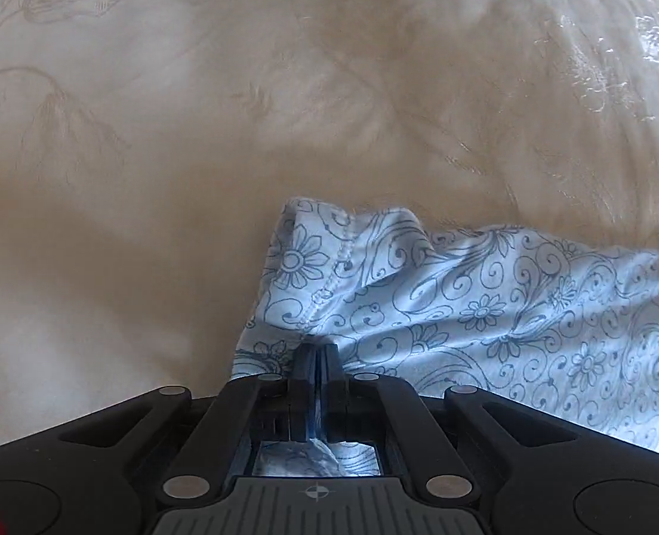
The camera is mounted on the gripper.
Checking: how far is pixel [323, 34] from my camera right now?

17.8 cm.

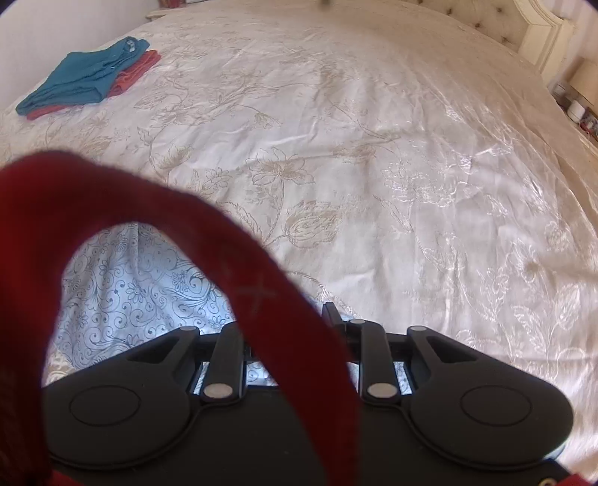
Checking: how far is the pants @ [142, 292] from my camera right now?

20.6 cm.

